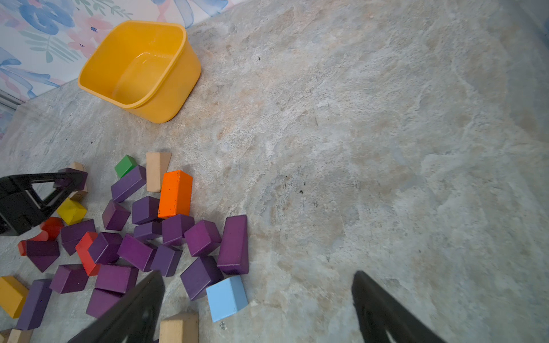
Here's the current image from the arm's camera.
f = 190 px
In standard pixel coordinates, does the green block at pixel (126, 165) have a larger x-coordinate than the purple bar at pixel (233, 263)?
Answer: No.
If a spotlight sweeping sideways lit the small purple brick at pixel (132, 181) first and then the purple bar, which way was it moving, left or right?
Answer: Right.
Would the purple bar need a longer hook than the green block at pixel (126, 165) to pull it in to the camera?
Answer: No.
For the red block at pixel (90, 266) to stay on its side of the gripper but get farther away, must it move right or left in the camera's view?
Answer: Left.
Suppose you stand behind the camera facing the same way. Which shoulder, right or left, is the red block at pixel (90, 266) farther from?
Answer: Right.
